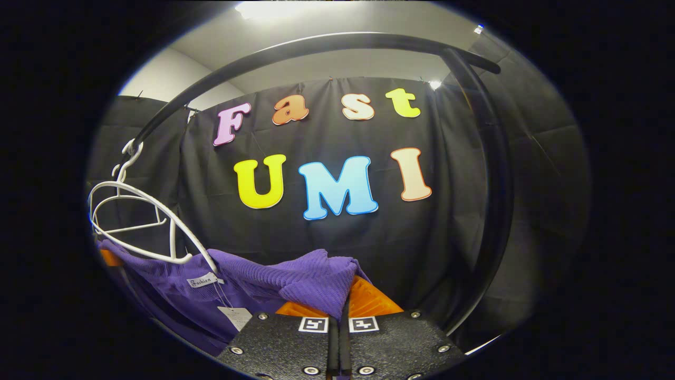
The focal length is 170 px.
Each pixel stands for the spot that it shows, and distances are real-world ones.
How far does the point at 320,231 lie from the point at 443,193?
67.5 centimetres

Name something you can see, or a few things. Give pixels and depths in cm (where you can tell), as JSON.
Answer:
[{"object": "paper tag", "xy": [236, 316]}, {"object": "garment", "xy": [311, 279], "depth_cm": 10.4}, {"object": "rail", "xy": [316, 45]}]

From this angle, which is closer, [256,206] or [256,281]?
[256,281]

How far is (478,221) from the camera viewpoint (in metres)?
0.553

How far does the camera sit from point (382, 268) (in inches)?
30.44

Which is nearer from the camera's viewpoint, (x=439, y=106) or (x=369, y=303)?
(x=369, y=303)

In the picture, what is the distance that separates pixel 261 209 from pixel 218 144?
2.036 ft

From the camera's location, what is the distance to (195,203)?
79.7 centimetres

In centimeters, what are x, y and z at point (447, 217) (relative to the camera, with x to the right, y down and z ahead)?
(57.2, 13.5, 74.5)

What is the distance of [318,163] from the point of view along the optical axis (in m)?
0.852

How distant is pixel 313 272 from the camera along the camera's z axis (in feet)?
0.367

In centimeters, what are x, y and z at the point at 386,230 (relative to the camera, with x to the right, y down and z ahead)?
(23.6, 19.7, 78.7)

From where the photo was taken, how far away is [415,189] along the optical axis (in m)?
0.796

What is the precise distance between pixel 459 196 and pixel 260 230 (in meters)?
1.052

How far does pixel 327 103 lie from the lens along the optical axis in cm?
90.0

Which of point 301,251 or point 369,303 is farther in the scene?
point 301,251

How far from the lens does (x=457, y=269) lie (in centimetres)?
69.3

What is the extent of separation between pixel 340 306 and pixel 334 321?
1.5 cm
